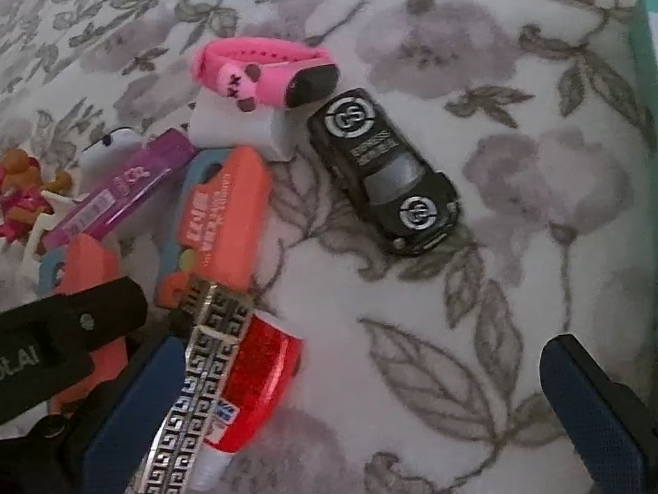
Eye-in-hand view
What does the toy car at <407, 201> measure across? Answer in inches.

Looks like 1.2 in.

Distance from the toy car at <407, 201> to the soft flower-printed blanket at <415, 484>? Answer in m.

About 0.099 m, straight-line.

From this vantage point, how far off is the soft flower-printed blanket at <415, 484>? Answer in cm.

12.3 cm.

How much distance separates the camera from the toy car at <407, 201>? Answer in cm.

Maybe 14.7 cm.

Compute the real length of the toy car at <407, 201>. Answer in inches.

2.6 in end to end.

